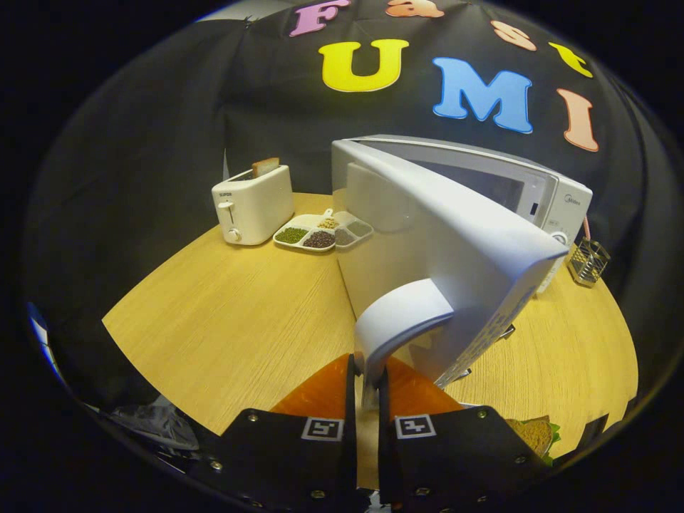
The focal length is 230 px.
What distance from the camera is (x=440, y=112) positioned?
55.0 centimetres

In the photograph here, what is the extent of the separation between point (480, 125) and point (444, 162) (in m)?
0.495

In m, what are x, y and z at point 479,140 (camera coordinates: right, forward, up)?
(0.421, 0.555, 0.430)

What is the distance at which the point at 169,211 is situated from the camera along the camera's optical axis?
2.241 ft

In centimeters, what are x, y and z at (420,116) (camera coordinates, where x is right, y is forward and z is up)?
(23.4, 58.3, 51.6)

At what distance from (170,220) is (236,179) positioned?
18.04 inches

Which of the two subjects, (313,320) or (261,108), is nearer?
(313,320)

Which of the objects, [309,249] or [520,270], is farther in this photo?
[309,249]

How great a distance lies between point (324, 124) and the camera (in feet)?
2.264

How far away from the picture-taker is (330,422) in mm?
64

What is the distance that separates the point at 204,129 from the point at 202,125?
21 mm

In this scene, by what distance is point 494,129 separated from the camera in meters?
0.507

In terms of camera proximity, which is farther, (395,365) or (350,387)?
(395,365)

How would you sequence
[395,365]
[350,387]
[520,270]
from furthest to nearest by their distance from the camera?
[395,365]
[350,387]
[520,270]

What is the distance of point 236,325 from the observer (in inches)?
12.29

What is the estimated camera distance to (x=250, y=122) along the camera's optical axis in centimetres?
74.3

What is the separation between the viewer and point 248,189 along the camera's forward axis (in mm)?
425

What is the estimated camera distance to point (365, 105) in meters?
0.615

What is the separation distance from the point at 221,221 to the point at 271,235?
129 millimetres

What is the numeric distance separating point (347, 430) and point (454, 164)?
1.128 ft

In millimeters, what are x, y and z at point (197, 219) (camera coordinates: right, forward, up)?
(-600, 818, 177)

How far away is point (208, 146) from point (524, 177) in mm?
1031

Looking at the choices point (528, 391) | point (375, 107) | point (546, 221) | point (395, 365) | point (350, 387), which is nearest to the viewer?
point (350, 387)
